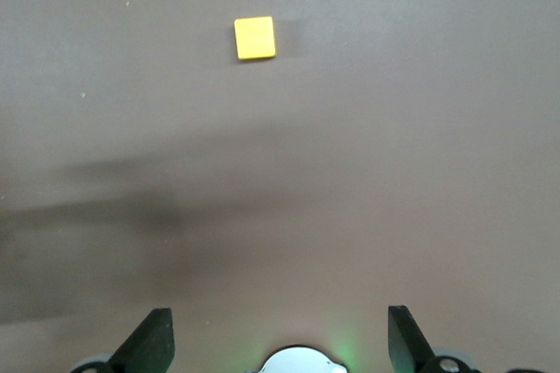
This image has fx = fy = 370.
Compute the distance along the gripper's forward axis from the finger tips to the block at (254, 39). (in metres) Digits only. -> 0.359
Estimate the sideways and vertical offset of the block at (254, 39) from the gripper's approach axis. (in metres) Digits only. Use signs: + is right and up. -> -0.054, 0.210
